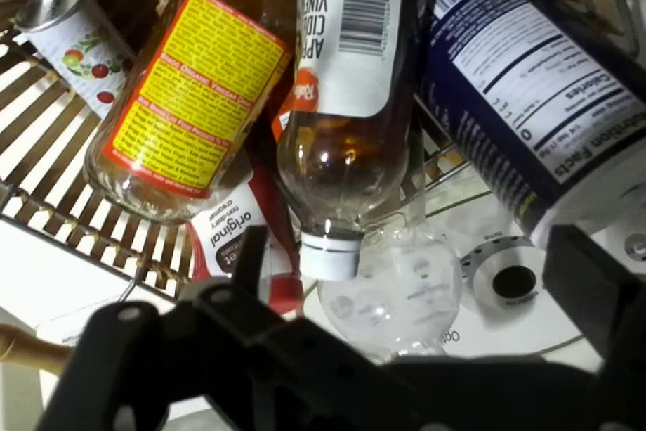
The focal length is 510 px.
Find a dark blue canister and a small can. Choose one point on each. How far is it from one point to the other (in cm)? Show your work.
Dark blue canister: pixel (536, 65), depth ~ 22.0 cm
Small can: pixel (76, 48), depth ~ 27.1 cm
Difference across the image ~ 22.1 cm
Depth difference = 27.1 - 22.0 = 5.1 cm
Straight-line distance = sqrt(difference across the image**2 + depth difference**2) = sqrt(22.1**2 + 5.1**2) = 22.7 cm
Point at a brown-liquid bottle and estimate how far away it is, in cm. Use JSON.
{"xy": [346, 164], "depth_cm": 22.6}
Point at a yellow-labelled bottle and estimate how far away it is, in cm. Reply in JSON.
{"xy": [196, 100], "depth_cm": 24.8}
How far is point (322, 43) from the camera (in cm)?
21.3
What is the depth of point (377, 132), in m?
0.225
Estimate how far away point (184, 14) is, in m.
0.241
